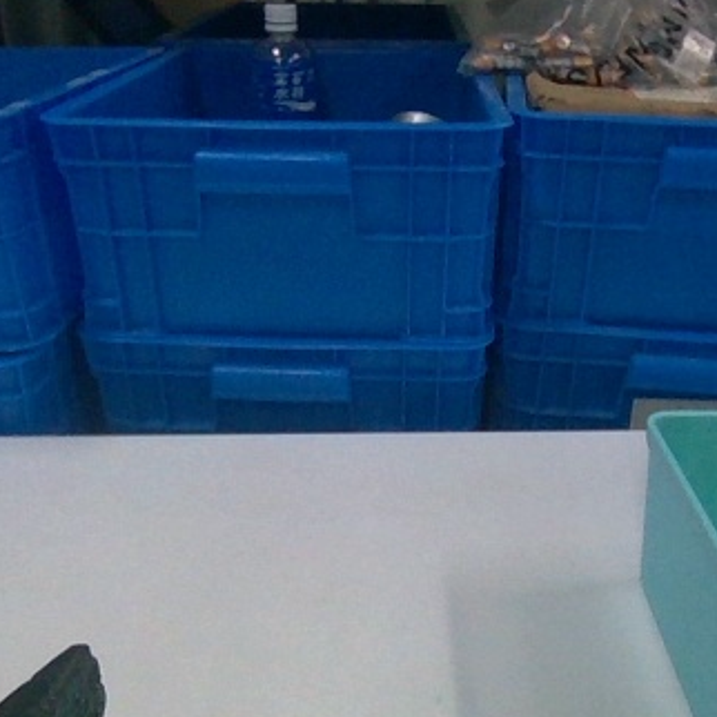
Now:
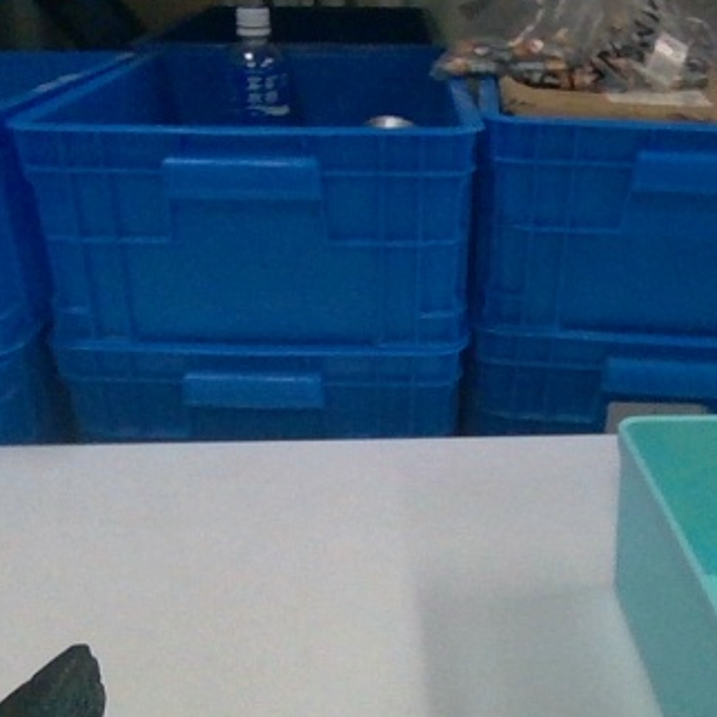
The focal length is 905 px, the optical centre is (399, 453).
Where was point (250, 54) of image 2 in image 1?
[277, 50]
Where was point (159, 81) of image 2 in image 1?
[186, 76]
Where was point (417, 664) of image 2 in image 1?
[444, 655]
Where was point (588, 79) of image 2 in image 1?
[616, 75]
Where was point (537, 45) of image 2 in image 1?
[565, 41]
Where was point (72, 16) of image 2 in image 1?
[98, 12]
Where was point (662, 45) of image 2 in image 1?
[690, 42]
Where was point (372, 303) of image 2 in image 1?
[399, 298]
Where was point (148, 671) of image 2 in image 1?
[178, 658]
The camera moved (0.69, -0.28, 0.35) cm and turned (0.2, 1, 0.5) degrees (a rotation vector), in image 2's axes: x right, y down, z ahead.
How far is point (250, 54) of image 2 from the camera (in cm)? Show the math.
In image 1: (277, 50)
Lens distortion: small
With the camera's turn undone = (277, 50) rotated by (-0.2, -1, -0.5) degrees = (258, 54)
Disparity in x = 258 − 250 = 8 px, too small to triangulate
Depth ≈ 86.0 cm
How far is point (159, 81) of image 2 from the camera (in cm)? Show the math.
In image 1: (186, 76)
Lens distortion: small
With the camera's turn undone = (186, 76) rotated by (-0.2, -1, -0.5) degrees = (166, 80)
Disparity in x = 166 − 159 = 7 px, too small to triangulate
Depth ≈ 91.0 cm
